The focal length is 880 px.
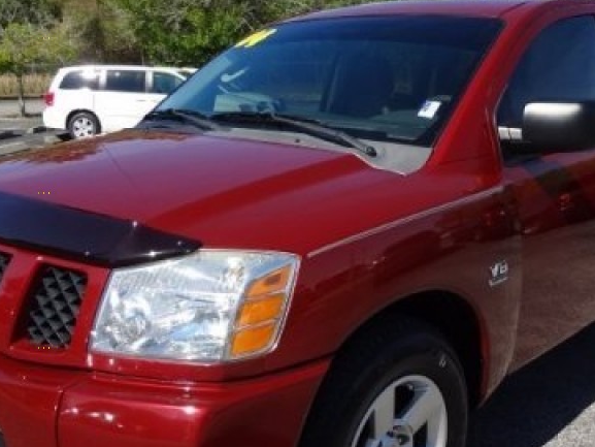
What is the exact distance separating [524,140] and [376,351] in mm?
1010

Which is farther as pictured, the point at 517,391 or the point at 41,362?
the point at 517,391

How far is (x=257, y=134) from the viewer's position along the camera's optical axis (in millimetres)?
3068

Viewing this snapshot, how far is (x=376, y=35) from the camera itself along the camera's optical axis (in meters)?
3.53

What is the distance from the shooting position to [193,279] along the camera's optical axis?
216 centimetres

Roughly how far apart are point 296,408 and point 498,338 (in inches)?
40.1

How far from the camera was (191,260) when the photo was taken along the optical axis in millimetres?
2168

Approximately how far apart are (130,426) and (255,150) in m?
1.07

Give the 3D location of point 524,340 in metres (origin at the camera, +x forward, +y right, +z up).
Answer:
(3.16, 0.83, -0.43)

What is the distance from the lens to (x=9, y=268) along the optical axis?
7.74 feet

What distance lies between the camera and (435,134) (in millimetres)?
2886

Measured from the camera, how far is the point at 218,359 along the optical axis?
2109 mm

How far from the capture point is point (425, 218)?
2571mm

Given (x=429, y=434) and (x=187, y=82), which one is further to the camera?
(x=187, y=82)

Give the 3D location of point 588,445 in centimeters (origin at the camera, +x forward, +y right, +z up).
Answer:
(355, 120, -92)

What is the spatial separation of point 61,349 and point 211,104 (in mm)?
1554

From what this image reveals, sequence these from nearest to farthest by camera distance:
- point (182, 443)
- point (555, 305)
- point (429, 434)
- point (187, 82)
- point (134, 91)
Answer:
point (182, 443), point (429, 434), point (555, 305), point (187, 82), point (134, 91)

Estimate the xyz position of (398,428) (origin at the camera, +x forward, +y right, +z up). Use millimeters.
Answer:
(2606, 302, -614)

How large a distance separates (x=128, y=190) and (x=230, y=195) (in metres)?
0.30

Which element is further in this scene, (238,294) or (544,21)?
(544,21)

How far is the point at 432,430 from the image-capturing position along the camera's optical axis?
2740 mm

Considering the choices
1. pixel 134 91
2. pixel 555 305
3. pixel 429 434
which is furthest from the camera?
pixel 134 91

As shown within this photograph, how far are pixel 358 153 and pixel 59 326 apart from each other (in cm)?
107
